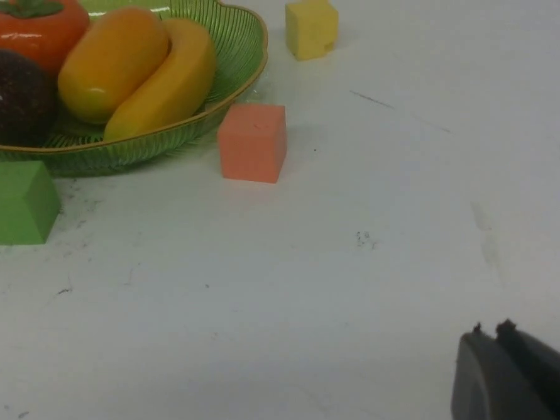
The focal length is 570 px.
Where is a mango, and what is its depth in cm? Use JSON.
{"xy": [117, 54], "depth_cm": 38.0}
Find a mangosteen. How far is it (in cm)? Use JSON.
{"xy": [3, 93], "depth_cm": 35.0}
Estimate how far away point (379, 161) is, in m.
0.367
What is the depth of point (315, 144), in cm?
38.4
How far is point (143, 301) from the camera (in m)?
0.290
